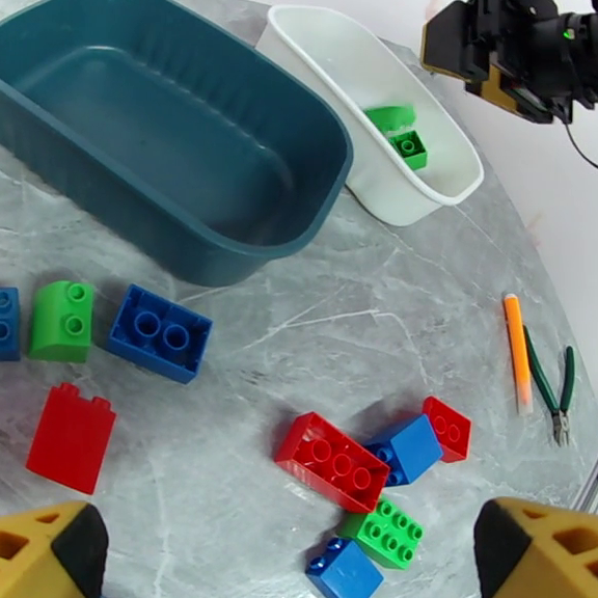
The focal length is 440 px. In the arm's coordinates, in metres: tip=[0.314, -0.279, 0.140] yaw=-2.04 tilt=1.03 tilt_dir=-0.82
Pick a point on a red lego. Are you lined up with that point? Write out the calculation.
Red lego: pixel (326, 459)
Spot straight below the gripper: (159, 514)
Error right in the picture ≈ 0.086 m
Error up in the picture ≈ 0.034 m
Picture right, in the arm's axes = (cos(yaw), sin(yaw)) = (cos(-2.04), sin(-2.04)) = (-0.452, -0.892)
Picture up, in the arm's axes = (-sin(yaw), cos(yaw)) = (0.892, -0.452)
Move = error right · picture right + error up · picture up = 0.086 · (-0.452, -0.892) + 0.034 · (0.892, -0.452) = (-0.009, -0.092) m
Goal = tip + move = (0.314, -0.279) + (-0.009, -0.092) = (0.305, -0.371) m
Distance to move = √((-0.009)² + (-0.092)²) = 0.092 m
Lined up (within 0.02 m)? 0.092 ≥ 0.02, so no
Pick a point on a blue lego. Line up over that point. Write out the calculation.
Blue lego: pixel (162, 336)
Spot straight below the gripper: (159, 514)
Error right in the picture ≈ -0.011 m
Error up in the picture ≈ 0.086 m
Picture right, in the arm's axes = (cos(yaw), sin(yaw)) = (cos(-2.04), sin(-2.04)) = (-0.452, -0.892)
Picture up, in the arm's axes = (-sin(yaw), cos(yaw)) = (0.892, -0.452)
Move = error right · picture right + error up · picture up = -0.011 · (-0.452, -0.892) + 0.086 · (0.892, -0.452) = (0.082, -0.029) m
Goal = tip + move = (0.314, -0.279) + (0.082, -0.029) = (0.396, -0.308) m
Distance to move = √(0.082² + (-0.029)²) = 0.087 m
Lined up already (within 0.02 m)? 0.087 ≥ 0.02, so no
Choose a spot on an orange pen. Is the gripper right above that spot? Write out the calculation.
Orange pen: pixel (511, 301)
Spot straight below the gripper: (159, 514)
Error right in the picture ≈ 0.339 m
Error up in the picture ≈ 0.205 m
Picture right, in the arm's axes = (cos(yaw), sin(yaw)) = (cos(-2.04), sin(-2.04)) = (-0.452, -0.892)
Picture up, in the arm's axes = (-sin(yaw), cos(yaw)) = (0.892, -0.452)
Move = error right · picture right + error up · picture up = 0.339 · (-0.452, -0.892) + 0.205 · (0.892, -0.452) = (0.030, -0.395) m
Goal = tip + move = (0.314, -0.279) + (0.030, -0.395) = (0.344, -0.674) m
Distance to move = √(0.030² + (-0.395)²) = 0.396 m
Lined up (within 0.02 m)? 0.396 ≥ 0.02, so no
